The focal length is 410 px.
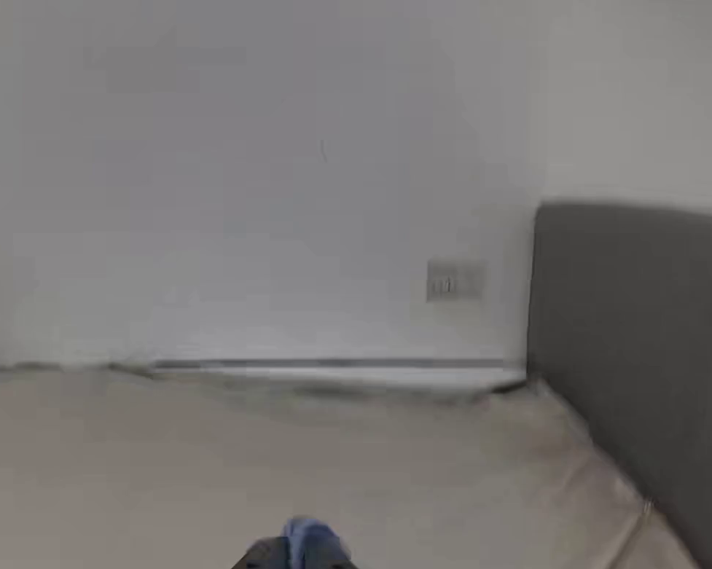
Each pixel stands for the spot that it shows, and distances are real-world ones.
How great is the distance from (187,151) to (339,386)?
82.9cm

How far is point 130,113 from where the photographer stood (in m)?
1.131

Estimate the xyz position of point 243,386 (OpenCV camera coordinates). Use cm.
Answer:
(-31.5, 28.1, 110.1)

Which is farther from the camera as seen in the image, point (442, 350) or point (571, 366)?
point (442, 350)

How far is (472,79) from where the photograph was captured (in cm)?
114.0

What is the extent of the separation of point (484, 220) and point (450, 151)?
0.738 ft

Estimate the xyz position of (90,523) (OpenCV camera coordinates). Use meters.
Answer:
(-0.440, 0.384, 0.508)

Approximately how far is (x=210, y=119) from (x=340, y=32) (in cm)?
46.2

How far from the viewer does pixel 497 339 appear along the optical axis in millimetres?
1287

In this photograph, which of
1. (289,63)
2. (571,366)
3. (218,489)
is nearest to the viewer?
(218,489)

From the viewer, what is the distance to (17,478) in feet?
1.938

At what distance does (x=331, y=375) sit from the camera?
118.1cm

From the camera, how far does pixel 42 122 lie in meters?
1.114

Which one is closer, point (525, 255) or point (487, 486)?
point (487, 486)

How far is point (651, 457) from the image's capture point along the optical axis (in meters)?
0.595

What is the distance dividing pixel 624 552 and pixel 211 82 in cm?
146.7

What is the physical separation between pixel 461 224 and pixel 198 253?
79.4 centimetres

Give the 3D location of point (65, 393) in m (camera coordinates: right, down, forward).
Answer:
(-0.886, 0.301, 1.021)

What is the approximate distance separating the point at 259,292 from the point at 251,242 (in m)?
0.154

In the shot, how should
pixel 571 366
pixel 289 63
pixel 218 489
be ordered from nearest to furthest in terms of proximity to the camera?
pixel 218 489
pixel 571 366
pixel 289 63

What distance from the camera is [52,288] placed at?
3.995 feet

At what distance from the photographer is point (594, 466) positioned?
70.1cm
